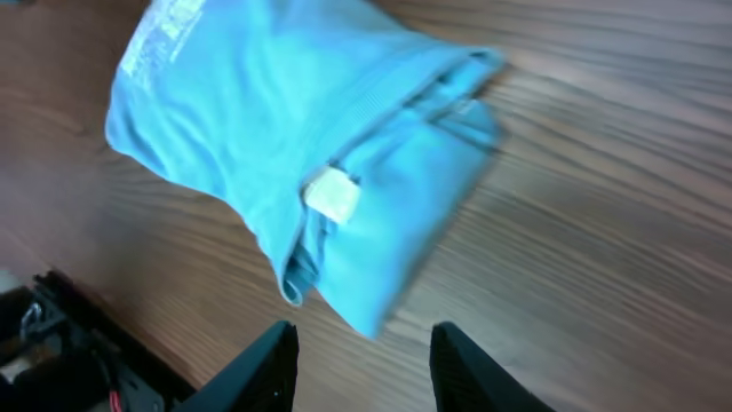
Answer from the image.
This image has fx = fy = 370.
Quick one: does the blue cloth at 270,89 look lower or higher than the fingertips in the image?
Higher
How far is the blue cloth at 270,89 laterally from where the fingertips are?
5.1 cm left
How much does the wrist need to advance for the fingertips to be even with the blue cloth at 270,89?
About 13.6 cm
